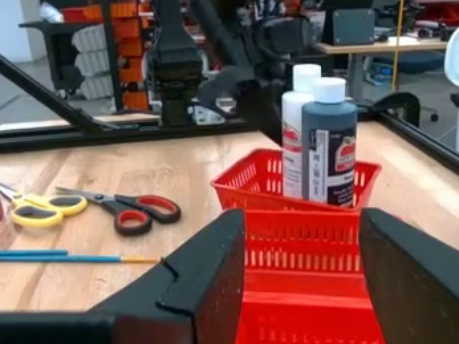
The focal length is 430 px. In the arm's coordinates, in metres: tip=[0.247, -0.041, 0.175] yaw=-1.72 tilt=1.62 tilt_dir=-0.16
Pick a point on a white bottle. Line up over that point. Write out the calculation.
White bottle: at (297, 97)
Where the gripper would land: below the image
Error right in the image ≈ 0.023 m
Error up in the image ≈ 0.283 m
Image right, in the arm's axes = (cos(yaw), sin(yaw)) = (cos(-1.72), sin(-1.72)) = (-0.149, -0.989)
Image up, in the arm's axes = (-sin(yaw), cos(yaw)) = (0.989, -0.149)
Move = error right × image right + error up × image up = 0.023 × (-0.149, -0.989) + 0.283 × (0.989, -0.149) = (0.276, -0.065) m
Goal = tip + move = (0.247, -0.041) + (0.276, -0.065) = (0.523, -0.106) m
Length of the move = √(0.276² + (-0.065)²) = 0.284 m
Lined up before the move (within 0.02 m)? 0.284 ≥ 0.02, so no
